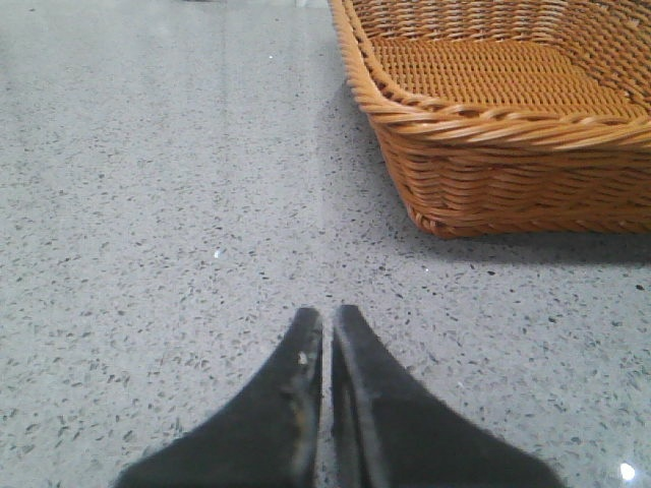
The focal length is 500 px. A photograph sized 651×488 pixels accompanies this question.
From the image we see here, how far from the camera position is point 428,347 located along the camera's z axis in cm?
17.0

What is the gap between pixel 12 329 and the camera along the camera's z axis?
6.62 inches

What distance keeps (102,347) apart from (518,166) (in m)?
0.154

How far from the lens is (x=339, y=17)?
26.8 cm

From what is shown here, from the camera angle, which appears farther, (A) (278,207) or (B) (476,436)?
(A) (278,207)

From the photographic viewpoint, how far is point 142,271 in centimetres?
19.5

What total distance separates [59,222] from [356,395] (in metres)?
0.191

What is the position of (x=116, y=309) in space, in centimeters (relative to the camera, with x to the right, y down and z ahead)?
(-7.4, 3.0, 17.8)

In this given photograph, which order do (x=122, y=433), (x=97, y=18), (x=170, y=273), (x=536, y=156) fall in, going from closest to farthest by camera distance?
1. (x=122, y=433)
2. (x=536, y=156)
3. (x=170, y=273)
4. (x=97, y=18)

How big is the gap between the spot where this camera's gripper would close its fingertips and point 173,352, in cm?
6.8

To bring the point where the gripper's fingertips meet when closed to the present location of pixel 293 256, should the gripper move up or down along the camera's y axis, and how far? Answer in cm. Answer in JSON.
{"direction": "up", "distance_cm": 1.9}

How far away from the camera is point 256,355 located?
0.164 meters

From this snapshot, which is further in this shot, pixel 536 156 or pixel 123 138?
pixel 123 138

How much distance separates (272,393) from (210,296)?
0.118 meters

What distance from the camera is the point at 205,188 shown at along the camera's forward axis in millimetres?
247

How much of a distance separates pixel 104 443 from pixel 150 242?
90 millimetres

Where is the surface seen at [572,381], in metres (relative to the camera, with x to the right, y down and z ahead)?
(0.078, 0.050, 0.161)

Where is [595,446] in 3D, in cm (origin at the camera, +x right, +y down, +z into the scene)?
(7.6, 6.3, 14.3)

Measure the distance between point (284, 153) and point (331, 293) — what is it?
11.6 centimetres

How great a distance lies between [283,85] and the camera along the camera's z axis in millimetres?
370

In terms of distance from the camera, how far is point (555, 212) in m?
0.208

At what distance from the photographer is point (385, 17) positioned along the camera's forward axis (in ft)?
1.425

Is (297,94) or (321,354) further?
(297,94)

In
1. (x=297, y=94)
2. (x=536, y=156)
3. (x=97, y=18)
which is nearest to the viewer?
(x=536, y=156)

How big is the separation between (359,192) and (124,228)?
0.110m

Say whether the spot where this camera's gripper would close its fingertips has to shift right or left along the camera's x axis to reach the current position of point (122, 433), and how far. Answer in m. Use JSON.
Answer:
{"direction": "left", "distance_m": 0.056}

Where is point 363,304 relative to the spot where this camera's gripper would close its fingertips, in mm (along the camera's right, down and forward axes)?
(14, -3, 69)
